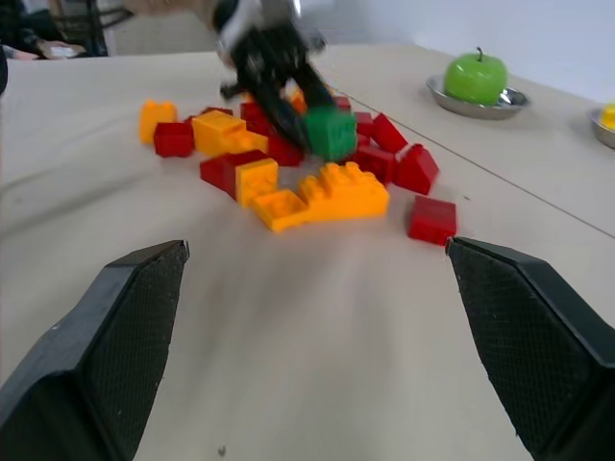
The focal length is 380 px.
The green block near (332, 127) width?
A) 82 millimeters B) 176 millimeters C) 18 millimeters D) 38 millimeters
D
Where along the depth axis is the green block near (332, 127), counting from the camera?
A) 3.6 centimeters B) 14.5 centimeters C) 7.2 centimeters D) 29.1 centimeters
D
